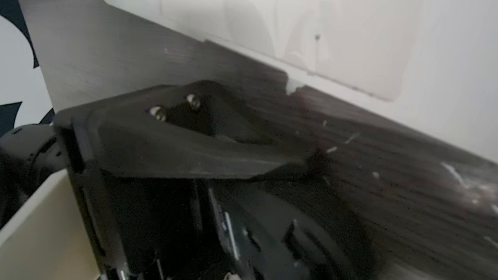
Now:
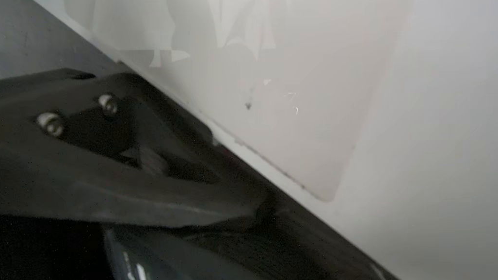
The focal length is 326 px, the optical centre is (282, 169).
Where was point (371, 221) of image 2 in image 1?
[437, 105]
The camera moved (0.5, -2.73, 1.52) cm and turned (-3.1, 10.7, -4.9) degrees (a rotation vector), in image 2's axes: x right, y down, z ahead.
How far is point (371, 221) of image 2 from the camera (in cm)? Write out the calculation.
In image 1: (437, 105)
Lens distortion: small
Without the rotation = (437, 105) rotated by (3.1, -10.7, 4.9) degrees = (374, 102)
Parallax in y = 102 - 221 = -119 px
Pixels from centre = 102 - 169 = -67 px
Depth = (focal length * move down - pixels from centre * move ahead) / parallax = (326 * (-2.73) - (-67) * 1.52) / (-119) = (-889.98 - (-101.84)) / (-119) = -788.14 / (-119) = 6.6 cm
